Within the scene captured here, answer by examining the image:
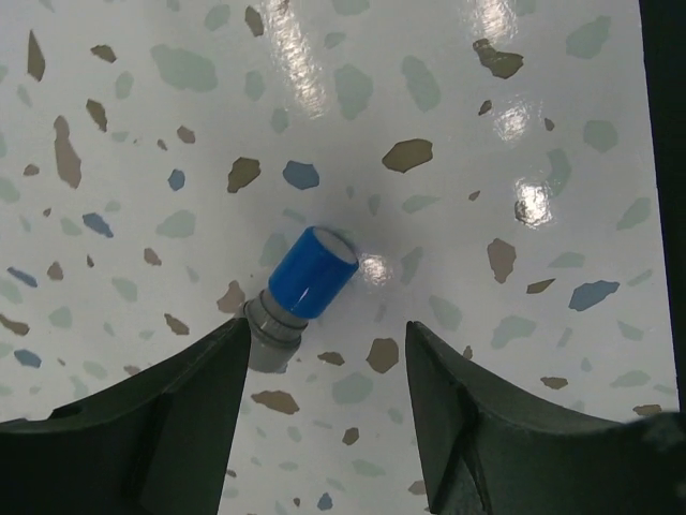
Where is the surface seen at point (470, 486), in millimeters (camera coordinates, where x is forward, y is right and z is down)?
(74, 22, 40)

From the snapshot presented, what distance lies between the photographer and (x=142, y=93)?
0.17 m

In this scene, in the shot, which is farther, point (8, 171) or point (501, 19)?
point (8, 171)

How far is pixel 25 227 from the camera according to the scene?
0.20 metres

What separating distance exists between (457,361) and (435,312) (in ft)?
0.31

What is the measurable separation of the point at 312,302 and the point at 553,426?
118 millimetres

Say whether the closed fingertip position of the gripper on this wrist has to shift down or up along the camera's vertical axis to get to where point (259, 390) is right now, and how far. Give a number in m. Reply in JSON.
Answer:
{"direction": "down", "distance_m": 0.046}

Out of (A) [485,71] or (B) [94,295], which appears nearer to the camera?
(A) [485,71]

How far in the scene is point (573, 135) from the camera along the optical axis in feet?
0.53

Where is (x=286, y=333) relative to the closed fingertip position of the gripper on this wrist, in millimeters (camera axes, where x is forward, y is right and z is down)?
(28, -18, 6)

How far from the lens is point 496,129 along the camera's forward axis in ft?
0.54

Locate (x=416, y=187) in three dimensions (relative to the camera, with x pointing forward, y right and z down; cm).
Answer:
(17.5, 2.8, -3.1)

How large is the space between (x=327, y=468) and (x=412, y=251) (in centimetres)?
14.4

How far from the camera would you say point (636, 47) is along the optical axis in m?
0.15

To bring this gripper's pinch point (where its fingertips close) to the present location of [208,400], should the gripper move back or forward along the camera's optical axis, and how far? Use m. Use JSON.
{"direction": "back", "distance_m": 0.045}

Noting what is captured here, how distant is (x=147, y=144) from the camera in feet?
0.59

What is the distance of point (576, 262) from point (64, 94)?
231 millimetres

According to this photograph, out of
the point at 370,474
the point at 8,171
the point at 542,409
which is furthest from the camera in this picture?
the point at 370,474

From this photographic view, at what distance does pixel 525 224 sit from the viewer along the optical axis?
0.578ft

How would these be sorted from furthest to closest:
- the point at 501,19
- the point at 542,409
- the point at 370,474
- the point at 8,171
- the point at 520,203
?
the point at 370,474 → the point at 8,171 → the point at 520,203 → the point at 501,19 → the point at 542,409

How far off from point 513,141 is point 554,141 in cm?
1.6

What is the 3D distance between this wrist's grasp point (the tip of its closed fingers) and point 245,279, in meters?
0.07

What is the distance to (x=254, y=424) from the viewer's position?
0.776 ft

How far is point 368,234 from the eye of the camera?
0.19m

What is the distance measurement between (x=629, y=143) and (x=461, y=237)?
0.238 ft

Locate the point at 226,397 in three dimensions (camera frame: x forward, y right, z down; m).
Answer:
(0.119, -0.035, 0.039)

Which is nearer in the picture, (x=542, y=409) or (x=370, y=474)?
(x=542, y=409)
